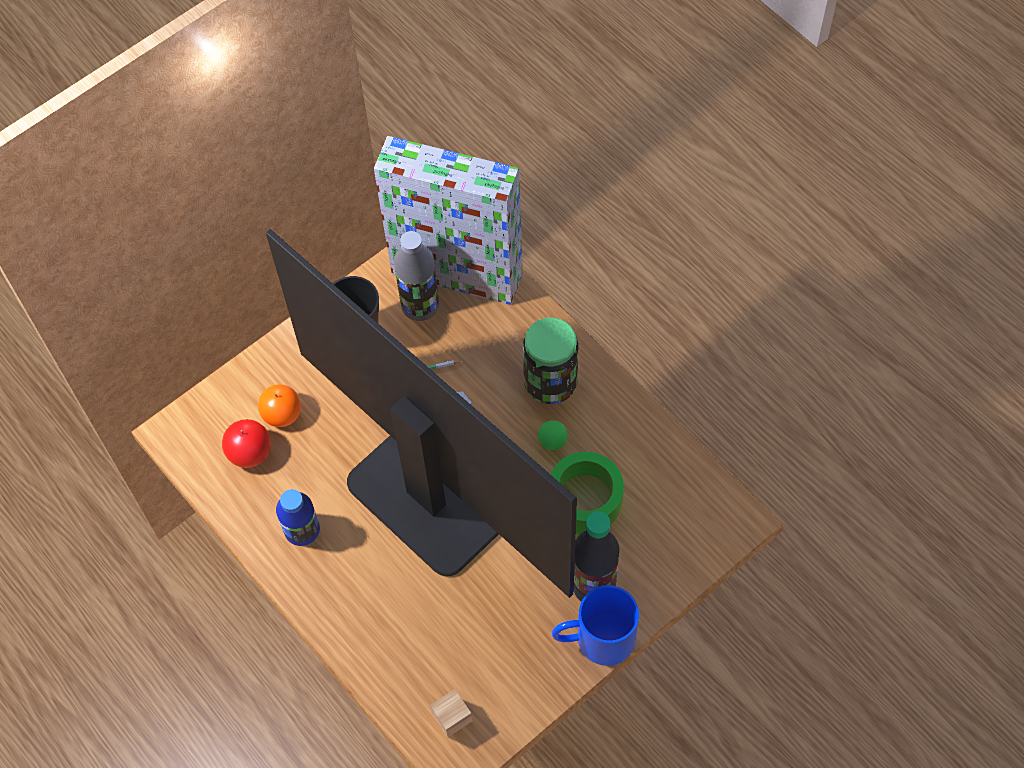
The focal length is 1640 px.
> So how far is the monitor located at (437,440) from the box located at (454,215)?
~1.2 feet
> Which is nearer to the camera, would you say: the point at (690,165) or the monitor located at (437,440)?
the monitor located at (437,440)
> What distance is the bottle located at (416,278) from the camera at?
~7.7 feet
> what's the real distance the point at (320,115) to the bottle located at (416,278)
~1.3 feet
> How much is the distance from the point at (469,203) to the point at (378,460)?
~1.3 feet
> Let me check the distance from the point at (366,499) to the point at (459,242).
~1.3 feet
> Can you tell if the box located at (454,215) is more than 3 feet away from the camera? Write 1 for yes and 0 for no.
1
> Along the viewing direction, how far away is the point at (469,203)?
~7.4 feet
